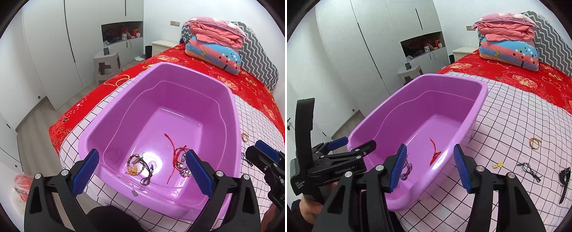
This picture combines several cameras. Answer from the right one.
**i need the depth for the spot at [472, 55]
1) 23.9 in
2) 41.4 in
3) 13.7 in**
2

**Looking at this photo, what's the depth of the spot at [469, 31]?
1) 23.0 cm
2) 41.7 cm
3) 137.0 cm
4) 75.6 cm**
3

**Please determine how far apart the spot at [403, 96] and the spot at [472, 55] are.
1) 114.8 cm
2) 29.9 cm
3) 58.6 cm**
1

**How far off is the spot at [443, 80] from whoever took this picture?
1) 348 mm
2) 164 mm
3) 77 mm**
1

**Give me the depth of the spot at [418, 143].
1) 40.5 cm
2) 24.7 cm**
1

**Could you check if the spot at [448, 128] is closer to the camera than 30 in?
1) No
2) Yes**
2

